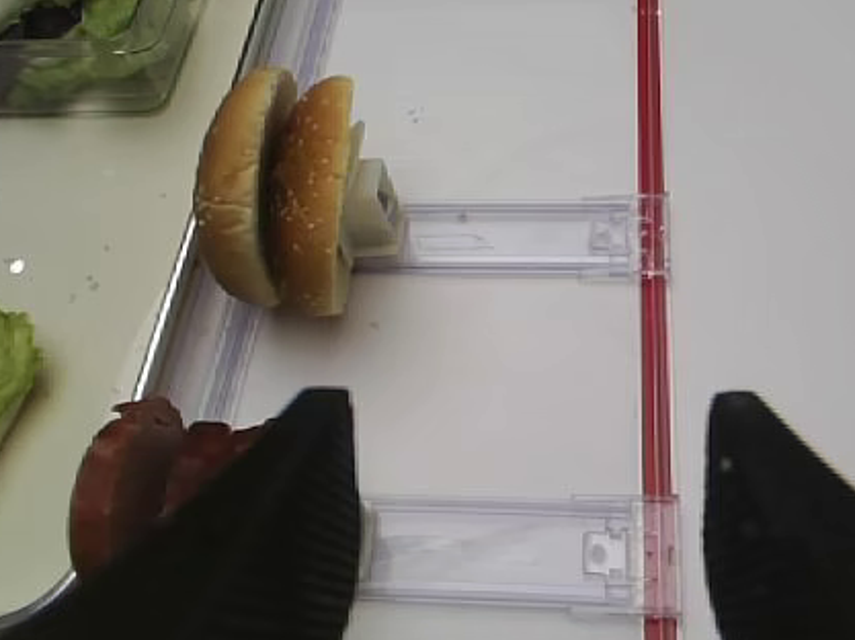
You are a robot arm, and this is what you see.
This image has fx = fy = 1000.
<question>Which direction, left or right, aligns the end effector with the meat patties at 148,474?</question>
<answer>left</answer>
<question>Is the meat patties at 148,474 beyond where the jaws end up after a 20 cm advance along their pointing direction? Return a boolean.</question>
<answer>false</answer>
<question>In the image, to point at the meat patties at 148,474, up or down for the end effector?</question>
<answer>down</answer>
